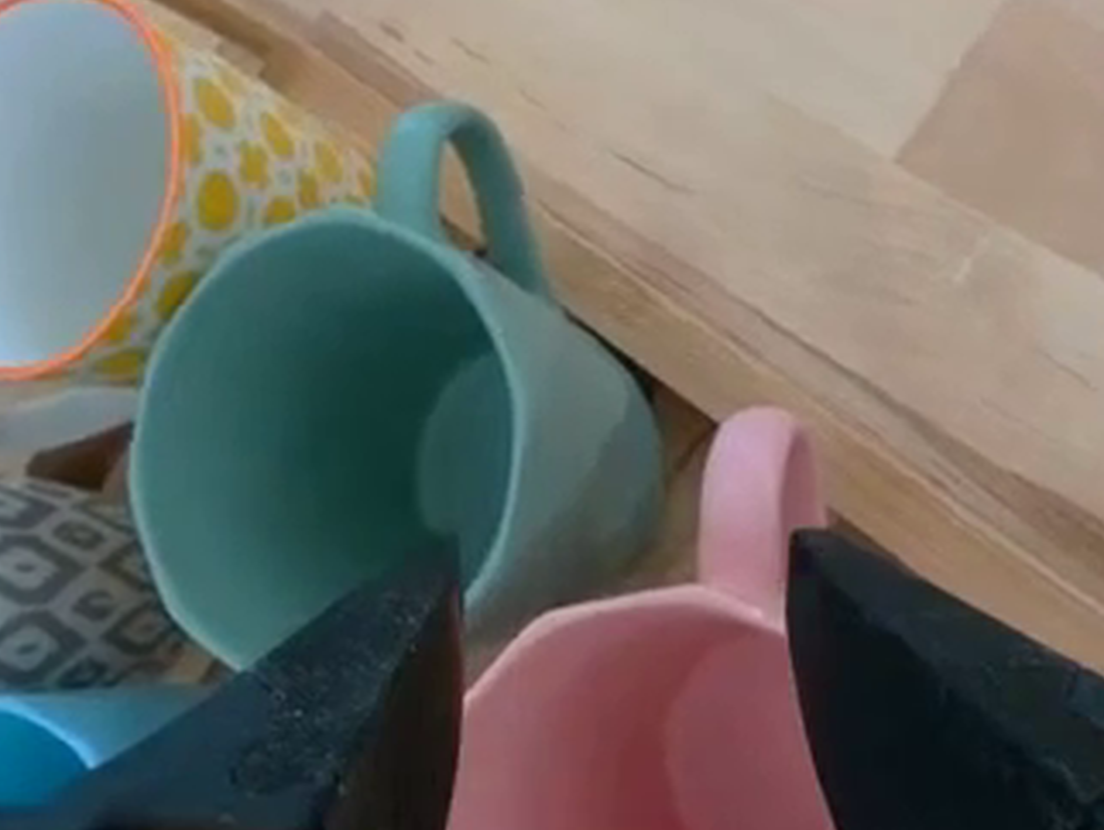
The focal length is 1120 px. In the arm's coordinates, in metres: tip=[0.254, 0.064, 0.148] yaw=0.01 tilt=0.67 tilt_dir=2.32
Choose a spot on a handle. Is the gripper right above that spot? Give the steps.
Handle: pixel (759, 475)
Spot straight below the gripper: (920, 538)
Error right in the picture ≈ -0.012 m
Error up in the picture ≈ 0.012 m
Picture right, in the arm's axes = (cos(yaw), sin(yaw)) = (cos(0.01), sin(0.01)) = (1.000, 0.010)
Picture up, in the arm's axes = (-sin(yaw), cos(yaw)) = (-0.010, 1.000)
Move = error right * picture right + error up * picture up = -0.012 * (1.000, 0.010) + 0.012 * (-0.010, 1.000) = (-0.012, 0.012) m
Goal = tip + move = (0.254, 0.064) + (-0.012, 0.012) = (0.242, 0.076) m
Distance to move = sqrt((-0.012)^2 + 0.012^2) = 0.017 m
Lined up (within 0.02 m)? 0.017 < 0.02, so yes
